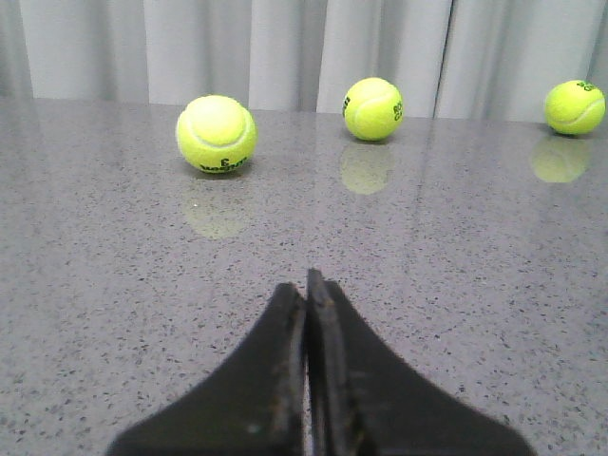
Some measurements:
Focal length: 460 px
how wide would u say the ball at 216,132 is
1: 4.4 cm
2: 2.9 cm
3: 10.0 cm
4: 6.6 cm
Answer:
4
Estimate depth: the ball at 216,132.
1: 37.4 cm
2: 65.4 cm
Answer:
1
